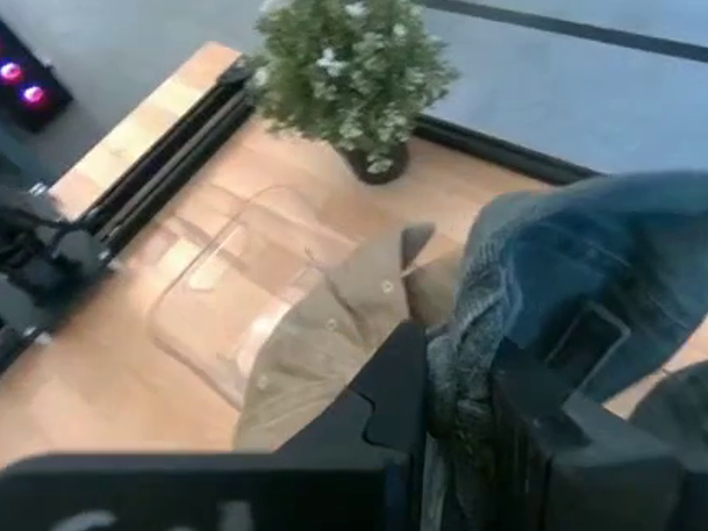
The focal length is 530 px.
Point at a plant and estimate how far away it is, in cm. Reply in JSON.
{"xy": [354, 72], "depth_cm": 43.2}
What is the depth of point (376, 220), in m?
0.57
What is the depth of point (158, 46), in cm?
252.9
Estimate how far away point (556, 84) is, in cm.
178.1
